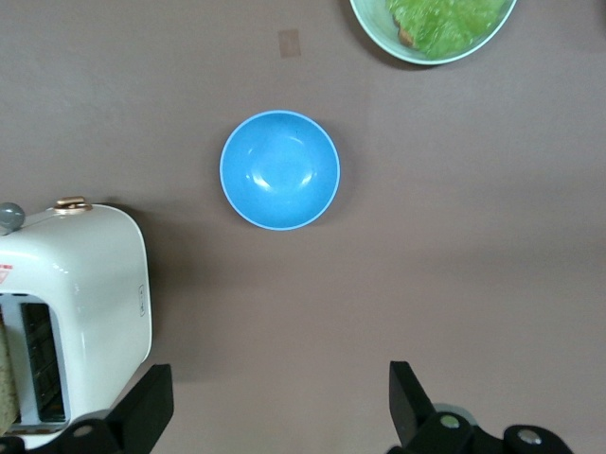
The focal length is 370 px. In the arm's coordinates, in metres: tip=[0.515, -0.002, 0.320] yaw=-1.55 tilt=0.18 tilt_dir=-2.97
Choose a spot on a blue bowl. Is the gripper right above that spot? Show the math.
Blue bowl: pixel (279, 171)
Where the gripper would land: (290, 221)
Gap right in the picture ≈ -0.012 m
Gap up in the picture ≈ 0.056 m
Picture right, in the arm's axes = (cos(yaw), sin(yaw)) = (cos(-1.55), sin(-1.55)) = (0.021, -1.000)
Picture up, in the arm's axes = (-sin(yaw), cos(yaw)) = (1.000, 0.021)
Move = gap right * picture right + gap up * picture up = -0.012 * (0.021, -1.000) + 0.056 * (1.000, 0.021) = (0.056, 0.013) m
Goal = tip + move = (0.515, -0.002) + (0.056, 0.013) = (0.571, 0.011) m
Distance to move = sqrt(0.056^2 + 0.013^2) = 0.057 m
Lined up (within 0.02 m)? 0.057 >= 0.02, so no
